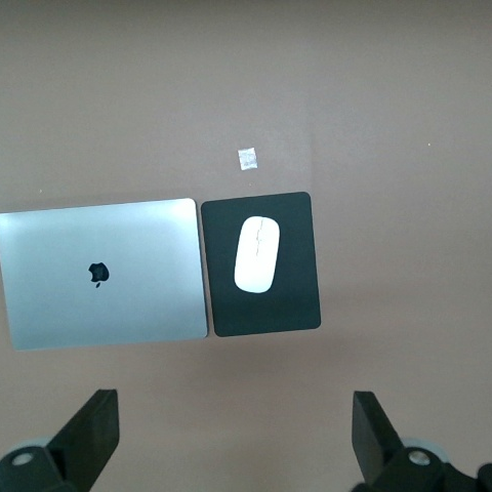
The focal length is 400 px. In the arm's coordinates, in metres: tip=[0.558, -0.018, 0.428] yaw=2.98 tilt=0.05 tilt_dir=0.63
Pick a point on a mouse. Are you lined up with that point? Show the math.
Mouse: pixel (258, 255)
Going straight down, the gripper lands at: (264, 257)
Gap right in the picture ≈ -0.009 m
Gap up in the picture ≈ 0.003 m
Picture right, in the arm's axes = (cos(yaw), sin(yaw)) = (cos(2.98), sin(2.98)) = (-0.987, 0.161)
Picture up, in the arm's axes = (-sin(yaw), cos(yaw)) = (-0.161, -0.987)
Move = gap right × picture right + gap up × picture up = -0.009 × (-0.987, 0.161) + 0.003 × (-0.161, -0.987) = (0.008, -0.004) m
Goal = tip + move = (0.558, -0.018) + (0.008, -0.004) = (0.566, -0.022) m
Length of the move = √(0.008² + (-0.004)²) = 0.009 m
Lined up (within 0.02 m)? 0.009 < 0.02, so yes
